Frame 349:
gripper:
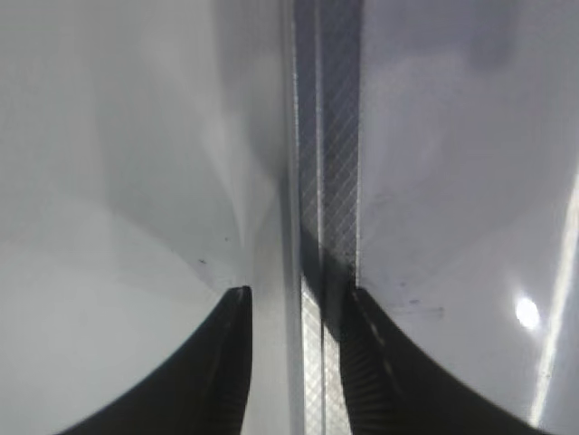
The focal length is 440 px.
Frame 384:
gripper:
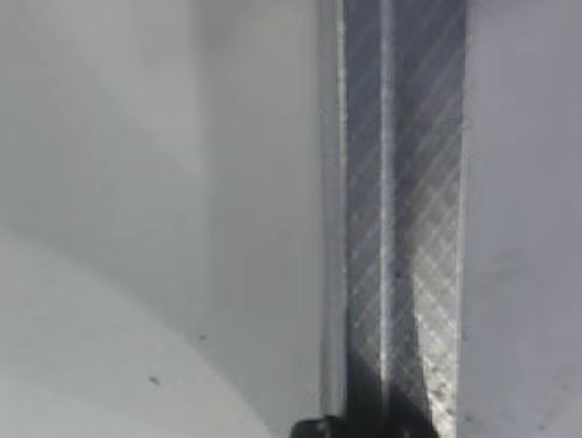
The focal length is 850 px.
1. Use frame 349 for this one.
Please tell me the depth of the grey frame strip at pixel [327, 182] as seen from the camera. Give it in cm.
11.7
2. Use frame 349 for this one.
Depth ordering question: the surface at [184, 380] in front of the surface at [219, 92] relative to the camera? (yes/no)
yes
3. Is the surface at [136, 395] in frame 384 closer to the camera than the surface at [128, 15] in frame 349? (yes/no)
no
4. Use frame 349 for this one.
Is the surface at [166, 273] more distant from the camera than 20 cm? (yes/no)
no
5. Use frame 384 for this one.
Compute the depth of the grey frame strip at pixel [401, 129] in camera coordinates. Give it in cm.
10.8
